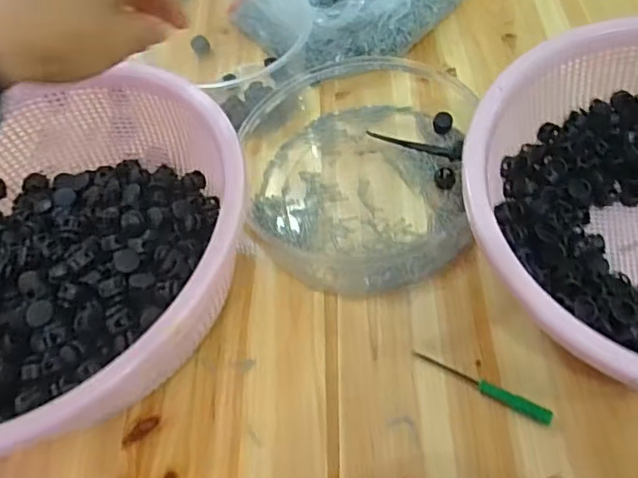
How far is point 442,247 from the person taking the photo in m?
0.419

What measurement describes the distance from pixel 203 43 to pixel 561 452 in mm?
502

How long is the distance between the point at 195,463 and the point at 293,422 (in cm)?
6.4

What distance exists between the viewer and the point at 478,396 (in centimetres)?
36.5

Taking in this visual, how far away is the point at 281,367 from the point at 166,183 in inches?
6.91

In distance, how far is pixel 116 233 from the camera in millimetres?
441

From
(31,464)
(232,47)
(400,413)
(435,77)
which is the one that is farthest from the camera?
(232,47)

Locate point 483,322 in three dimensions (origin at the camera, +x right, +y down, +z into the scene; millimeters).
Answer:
(118, 59, 393)

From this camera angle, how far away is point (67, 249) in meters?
0.432

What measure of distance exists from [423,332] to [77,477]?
23.8 centimetres

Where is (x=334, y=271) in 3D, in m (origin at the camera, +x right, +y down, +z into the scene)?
(0.014, 0.024, 0.436)

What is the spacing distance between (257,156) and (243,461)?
254 millimetres

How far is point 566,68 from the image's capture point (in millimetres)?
411

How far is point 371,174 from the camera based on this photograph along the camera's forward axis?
477 mm

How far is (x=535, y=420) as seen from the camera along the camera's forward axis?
345 millimetres

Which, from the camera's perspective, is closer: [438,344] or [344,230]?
[438,344]

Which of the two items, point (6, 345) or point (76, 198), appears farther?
point (76, 198)

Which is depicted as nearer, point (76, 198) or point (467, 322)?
point (467, 322)

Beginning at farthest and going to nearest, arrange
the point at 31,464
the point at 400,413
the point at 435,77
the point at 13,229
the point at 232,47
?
the point at 232,47, the point at 435,77, the point at 13,229, the point at 31,464, the point at 400,413

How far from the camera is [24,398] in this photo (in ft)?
1.240

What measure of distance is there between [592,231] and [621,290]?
52 millimetres

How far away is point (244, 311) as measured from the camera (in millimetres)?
440

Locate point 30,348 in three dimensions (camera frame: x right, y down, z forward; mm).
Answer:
(-177, 68, 402)
